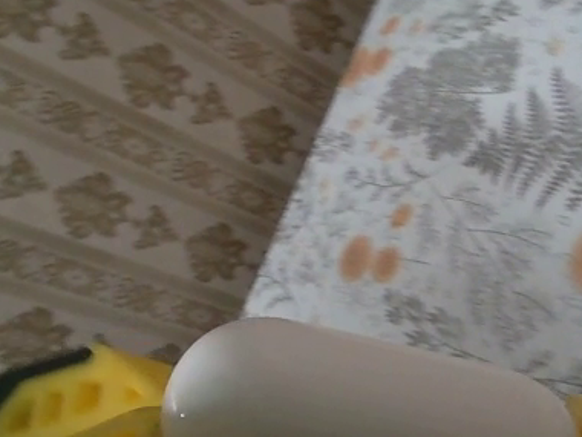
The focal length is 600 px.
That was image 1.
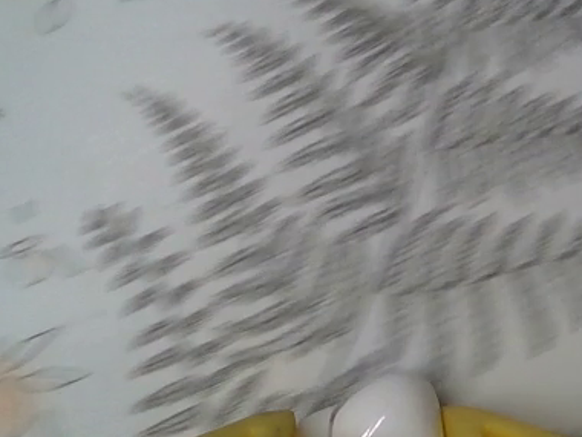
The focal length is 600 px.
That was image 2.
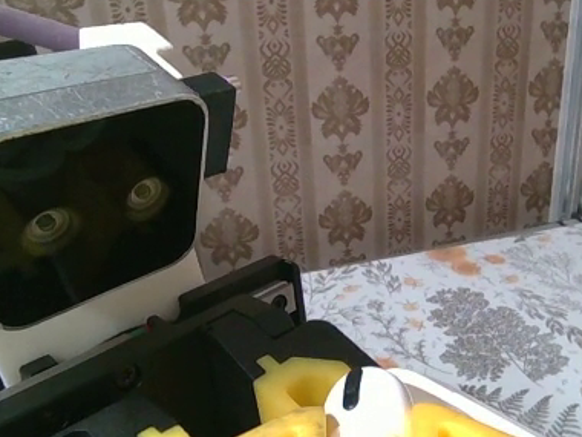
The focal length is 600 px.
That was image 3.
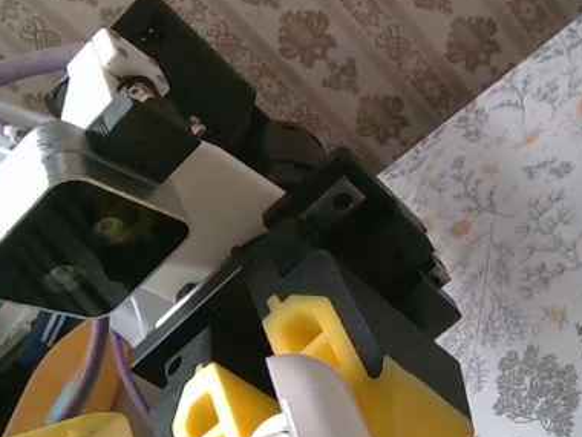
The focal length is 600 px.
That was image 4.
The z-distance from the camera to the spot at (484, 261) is forty-seven centimetres.
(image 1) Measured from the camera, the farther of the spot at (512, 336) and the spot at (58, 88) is the spot at (58, 88).
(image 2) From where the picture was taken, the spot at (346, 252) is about ten centimetres away.
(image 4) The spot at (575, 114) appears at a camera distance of fifty centimetres.
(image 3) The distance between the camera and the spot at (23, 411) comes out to twelve centimetres.
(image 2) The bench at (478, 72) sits ten centimetres from the camera.
